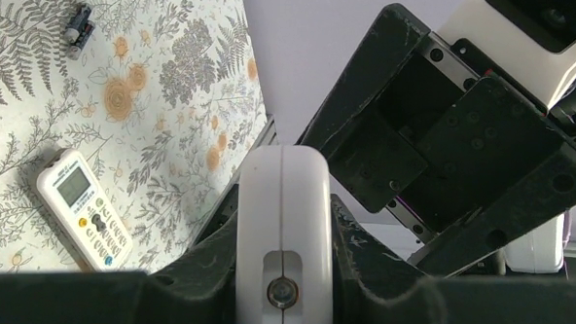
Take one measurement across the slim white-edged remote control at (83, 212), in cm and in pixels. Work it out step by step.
Actual size: about 4.8 cm
Endpoints: (63, 225), (108, 198)
Size in pixels = sqrt((108 - 63)^2 + (225 - 198)^2) = 52 px
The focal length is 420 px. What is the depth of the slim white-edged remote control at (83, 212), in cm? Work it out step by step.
Depth = focal length * actual size / size in pixels = 420 * 4.8 / 52 = 38.8 cm
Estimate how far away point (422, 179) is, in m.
0.206
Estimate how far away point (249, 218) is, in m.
0.071
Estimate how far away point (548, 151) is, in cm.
16.8
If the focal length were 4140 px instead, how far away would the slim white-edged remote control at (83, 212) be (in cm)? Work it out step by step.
Depth = focal length * actual size / size in pixels = 4140 * 4.8 / 52 = 382.2 cm
